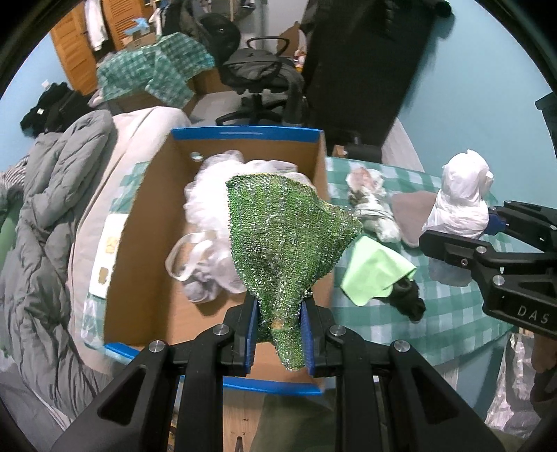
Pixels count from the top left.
Input: please estimate depth for the white bag @ (205,198)
In inches, please.
Output: 8.2 in
Input: Pick the nearer of the light green cloth @ (376,271) and the office chair @ (257,75).
Output: the light green cloth
Input: Which lies at the greater depth: the green checked tablecloth @ (435,313) or the green sequinned cloth @ (289,229)?
Output: the green checked tablecloth
Input: how far is it the green checked tablecloth @ (435,313) to pixel (453,222)
In inches, please.
Output: 10.4 in
Input: For my depth test, please say which of pixel (292,151) and pixel (389,179) is the farther object.
Output: pixel (389,179)
